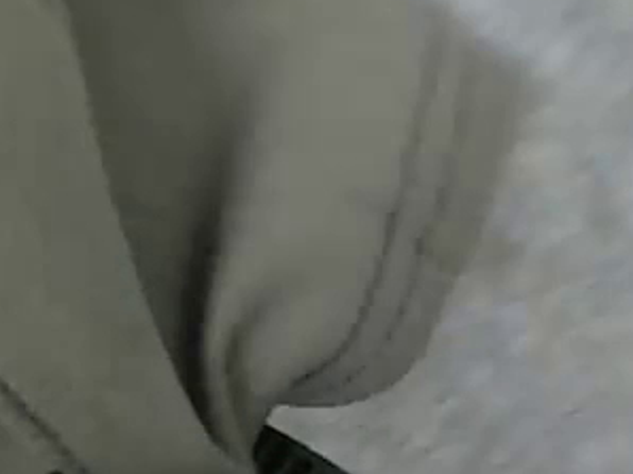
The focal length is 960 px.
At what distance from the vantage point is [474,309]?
0.217 meters

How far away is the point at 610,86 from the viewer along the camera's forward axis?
21.9 cm

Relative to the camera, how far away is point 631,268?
9.05 inches

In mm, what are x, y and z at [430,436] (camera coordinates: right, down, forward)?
(26, 46, 220)

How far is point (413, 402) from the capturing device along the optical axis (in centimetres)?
21.7

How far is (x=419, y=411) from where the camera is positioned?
0.715ft

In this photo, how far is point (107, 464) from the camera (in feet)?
0.368

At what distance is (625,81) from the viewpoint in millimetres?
220

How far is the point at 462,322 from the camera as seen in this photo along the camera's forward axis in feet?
0.711

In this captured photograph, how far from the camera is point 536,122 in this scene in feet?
0.701
